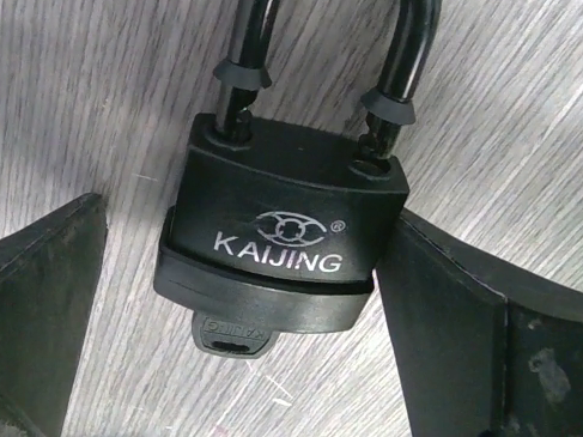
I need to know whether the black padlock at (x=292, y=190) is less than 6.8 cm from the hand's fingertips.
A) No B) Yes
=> B) Yes
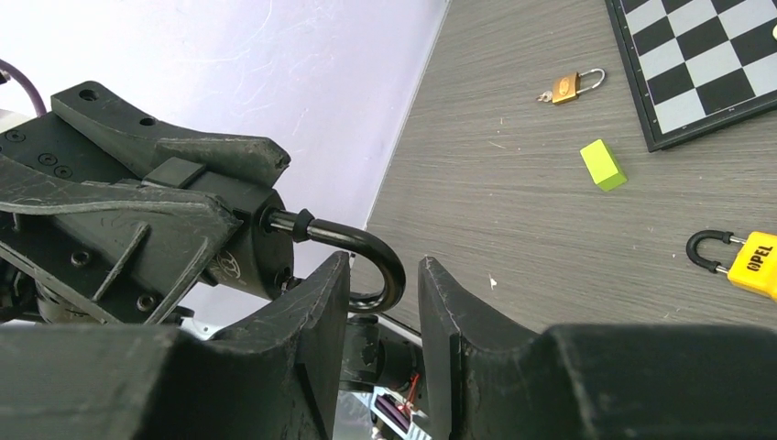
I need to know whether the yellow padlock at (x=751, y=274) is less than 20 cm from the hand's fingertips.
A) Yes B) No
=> B) No
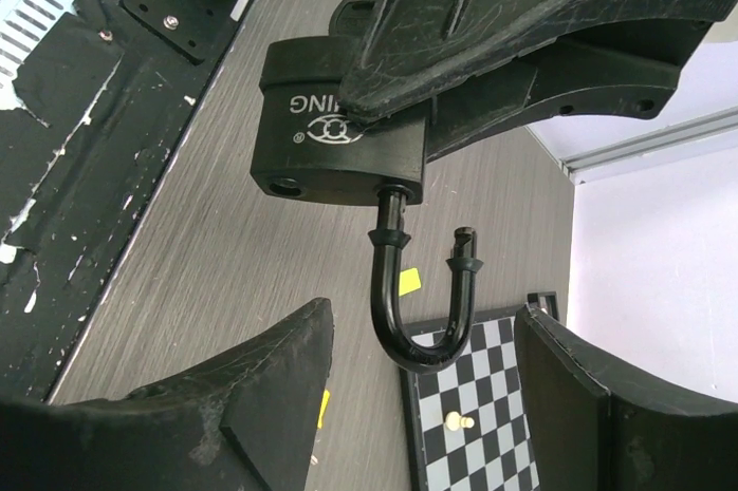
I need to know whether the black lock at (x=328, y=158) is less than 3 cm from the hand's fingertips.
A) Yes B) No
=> B) No
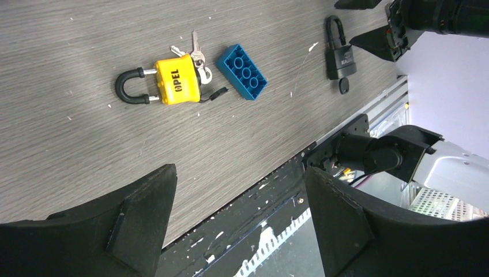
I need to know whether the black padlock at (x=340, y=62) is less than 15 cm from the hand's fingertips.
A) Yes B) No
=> B) No
